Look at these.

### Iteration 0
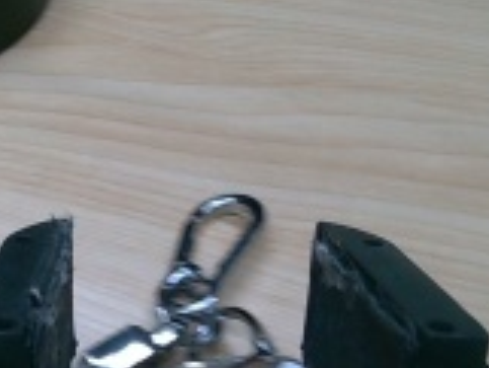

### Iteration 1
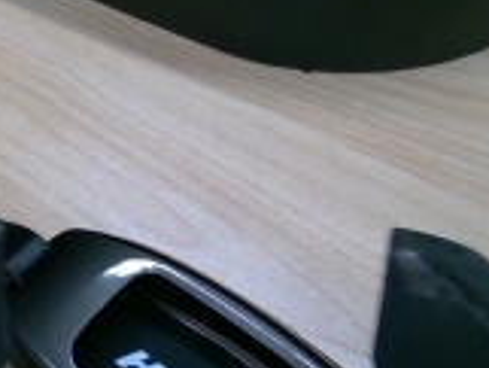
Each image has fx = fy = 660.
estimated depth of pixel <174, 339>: 4.8 inches
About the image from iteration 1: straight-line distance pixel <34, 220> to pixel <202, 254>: 1.7 inches
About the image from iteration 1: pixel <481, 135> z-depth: 7.2 inches
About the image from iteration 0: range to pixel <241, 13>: 10.8 inches
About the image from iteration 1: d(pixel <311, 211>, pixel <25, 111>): 3.3 inches
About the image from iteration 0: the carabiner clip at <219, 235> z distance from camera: 7.4 inches
